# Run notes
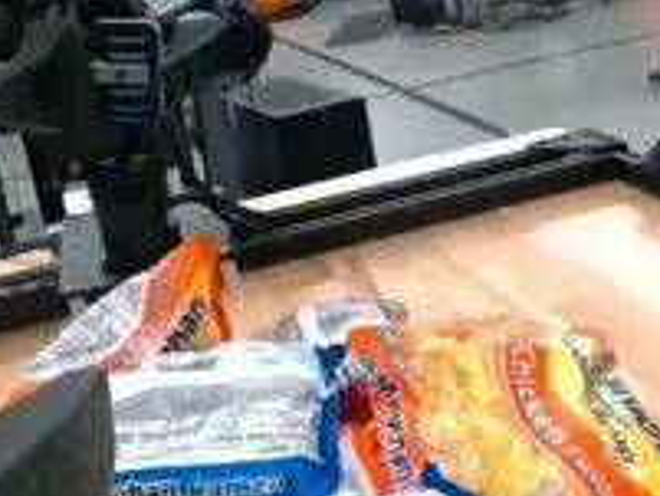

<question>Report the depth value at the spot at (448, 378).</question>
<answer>I'd estimate 432 mm.</answer>
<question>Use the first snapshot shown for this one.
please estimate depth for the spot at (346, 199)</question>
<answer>Approximately 842 mm.</answer>
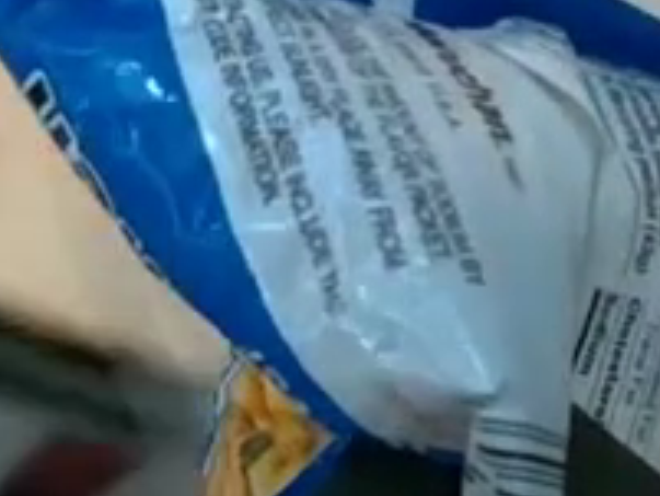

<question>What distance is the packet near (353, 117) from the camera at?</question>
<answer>It's about 86 mm away.</answer>
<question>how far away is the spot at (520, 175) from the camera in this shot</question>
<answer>88 mm or so.</answer>
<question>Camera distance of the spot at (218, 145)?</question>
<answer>85 mm from the camera.</answer>
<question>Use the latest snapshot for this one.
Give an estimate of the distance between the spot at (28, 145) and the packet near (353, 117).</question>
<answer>Approximately 239 mm.</answer>
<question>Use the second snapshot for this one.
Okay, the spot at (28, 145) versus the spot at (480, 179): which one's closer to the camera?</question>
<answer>The spot at (480, 179) is nearer the lens.</answer>
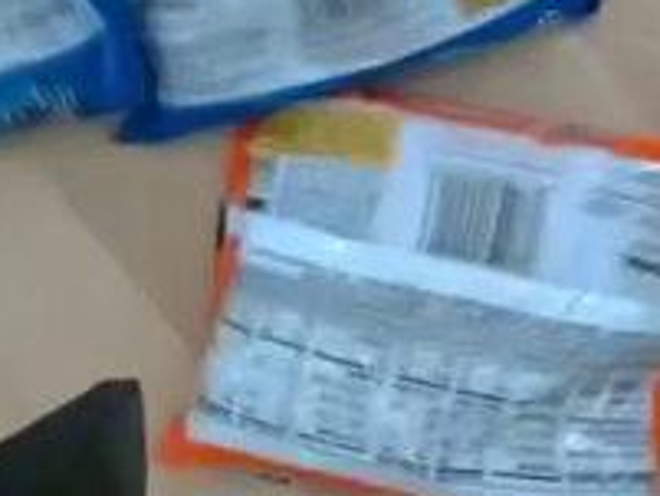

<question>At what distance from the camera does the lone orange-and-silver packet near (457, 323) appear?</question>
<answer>Somewhere near 281 mm.</answer>
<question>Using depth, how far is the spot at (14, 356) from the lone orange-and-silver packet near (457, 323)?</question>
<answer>About 127 mm.</answer>
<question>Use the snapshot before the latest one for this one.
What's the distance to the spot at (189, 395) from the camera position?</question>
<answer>Around 332 mm.</answer>
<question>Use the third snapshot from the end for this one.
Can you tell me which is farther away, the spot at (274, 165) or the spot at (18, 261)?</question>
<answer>The spot at (274, 165), it's more distant.</answer>
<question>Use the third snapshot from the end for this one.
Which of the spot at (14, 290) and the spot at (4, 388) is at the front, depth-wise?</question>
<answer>The spot at (4, 388) sits closer.</answer>
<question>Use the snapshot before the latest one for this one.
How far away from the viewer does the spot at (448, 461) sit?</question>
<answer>Close to 82 mm.</answer>
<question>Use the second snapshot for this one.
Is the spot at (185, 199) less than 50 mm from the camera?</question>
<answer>no</answer>
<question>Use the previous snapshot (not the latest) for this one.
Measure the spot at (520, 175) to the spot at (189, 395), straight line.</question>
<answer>It's about 256 mm.</answer>
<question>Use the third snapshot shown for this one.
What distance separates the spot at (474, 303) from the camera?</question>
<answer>Roughly 281 mm.</answer>
